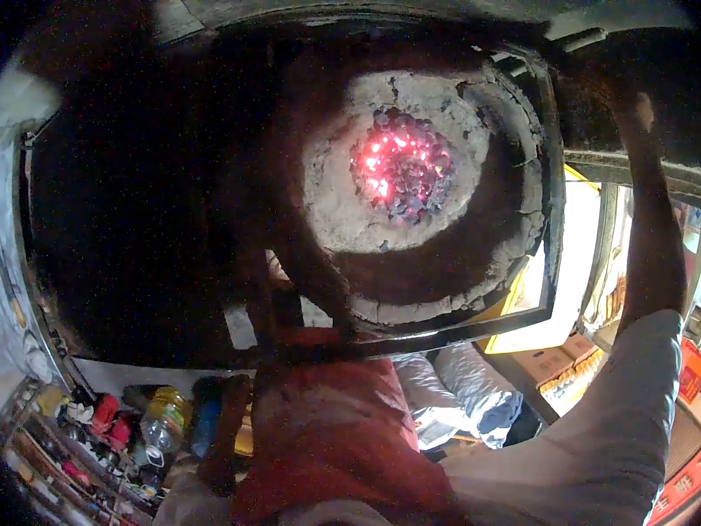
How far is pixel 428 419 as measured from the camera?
0.937 metres

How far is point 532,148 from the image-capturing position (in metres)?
0.412

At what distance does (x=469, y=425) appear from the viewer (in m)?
0.962

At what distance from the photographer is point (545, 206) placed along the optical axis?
1.434ft

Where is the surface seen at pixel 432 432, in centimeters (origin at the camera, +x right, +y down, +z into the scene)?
(37.0, 78.1, 102.3)

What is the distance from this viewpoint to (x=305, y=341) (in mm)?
616

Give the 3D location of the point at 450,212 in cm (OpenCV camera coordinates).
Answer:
(22.6, -11.6, 57.6)

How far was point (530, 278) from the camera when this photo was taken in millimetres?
917

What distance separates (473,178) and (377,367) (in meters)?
0.508

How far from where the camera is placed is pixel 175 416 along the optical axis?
44.88 inches

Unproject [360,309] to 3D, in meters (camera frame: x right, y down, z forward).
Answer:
(0.018, 0.081, 0.465)

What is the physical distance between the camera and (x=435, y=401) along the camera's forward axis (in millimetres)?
1018

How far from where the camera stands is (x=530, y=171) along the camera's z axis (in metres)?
0.442
